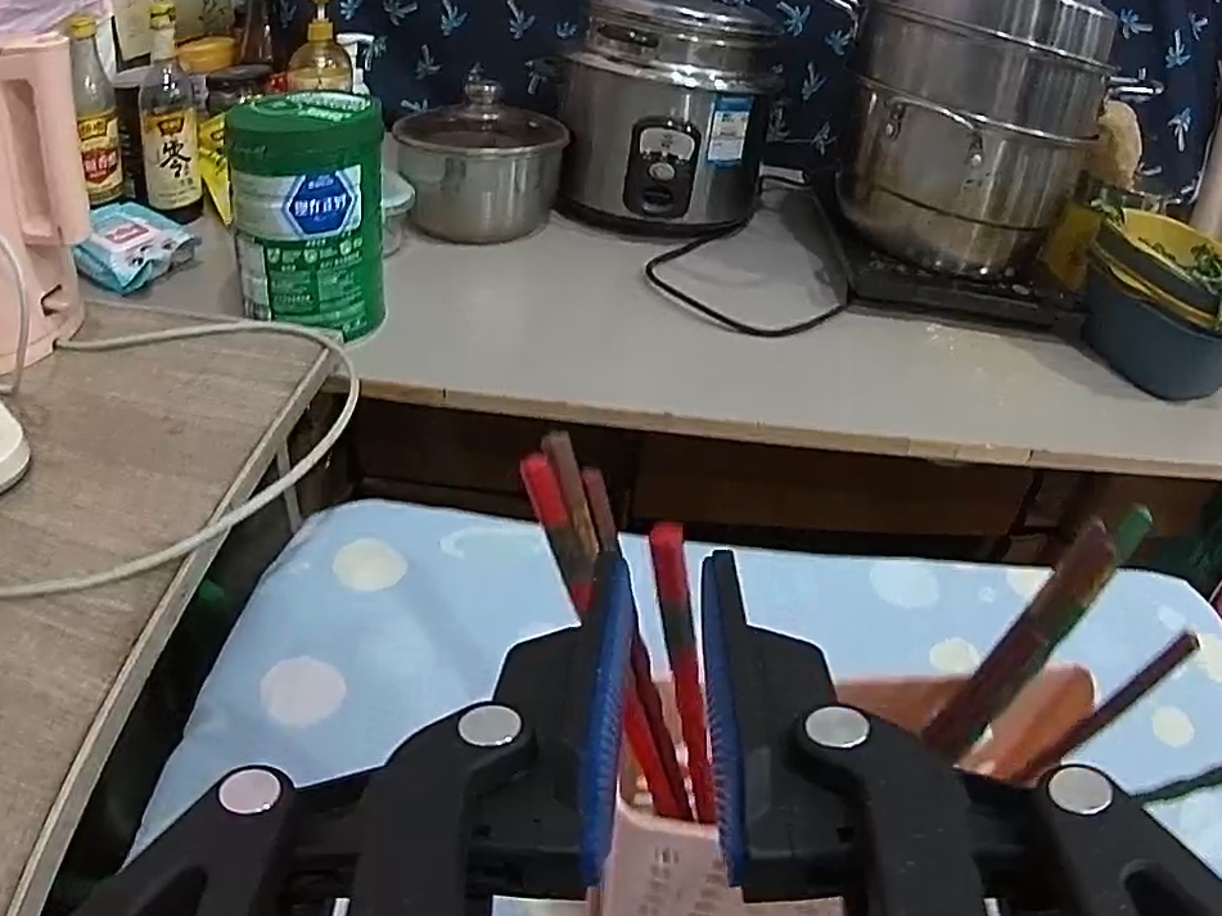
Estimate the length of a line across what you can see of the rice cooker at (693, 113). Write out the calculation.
Real size ≈ 22.7 cm
Endpoints: (560, 97), (768, 122)
Apparent size = √((768 − 560)² + (122 − 97)²) = 209 px
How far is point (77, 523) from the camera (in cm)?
35.4
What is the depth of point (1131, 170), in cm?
83.0
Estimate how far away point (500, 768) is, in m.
0.073
